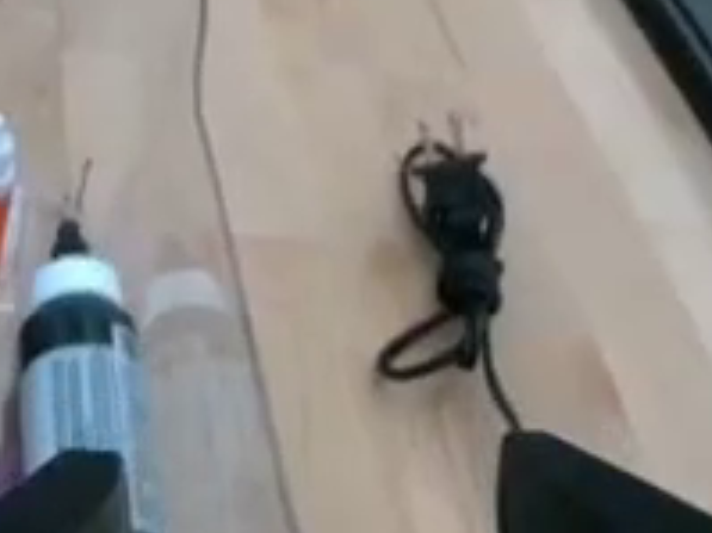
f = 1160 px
Question: Need depth of the spot at pixel (x=37, y=320) from the camera. No need to be exact. Reply in plain English.
Answer: Depth: 31 centimetres.

Question: Need depth of the spot at pixel (x=527, y=198) from the camera. No need to be exact. Reply in plain English.
Answer: Depth: 47 centimetres.

Question: Need depth of the spot at pixel (x=280, y=216) from the camera. No need to be exact. Reply in plain English.
Answer: Depth: 42 centimetres.

Question: Need depth of the spot at pixel (x=298, y=137) from the camera. No need to be exact. Reply in plain English.
Answer: Depth: 45 centimetres.

Question: Need depth of the spot at pixel (x=5, y=509) from the camera. No need to be exact. Reply in plain English.
Answer: Depth: 8 centimetres.

